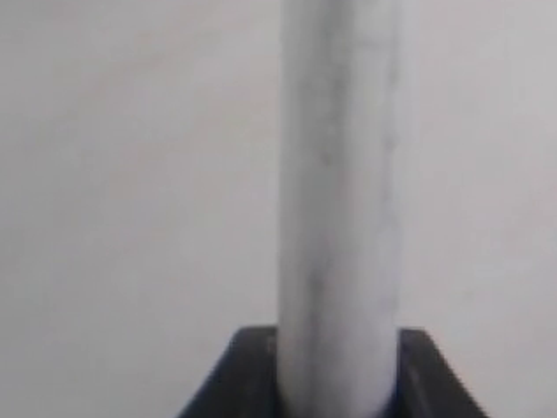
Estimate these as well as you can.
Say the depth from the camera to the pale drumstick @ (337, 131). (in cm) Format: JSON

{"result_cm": 7.6}

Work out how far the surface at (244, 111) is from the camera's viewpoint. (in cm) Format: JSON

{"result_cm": 28.3}

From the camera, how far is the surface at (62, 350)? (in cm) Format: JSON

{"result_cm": 29.2}

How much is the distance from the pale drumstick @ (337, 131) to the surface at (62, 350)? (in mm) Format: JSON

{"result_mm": 235}

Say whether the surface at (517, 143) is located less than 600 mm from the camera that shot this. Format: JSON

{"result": true}

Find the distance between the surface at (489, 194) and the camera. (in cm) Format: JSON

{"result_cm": 30.5}

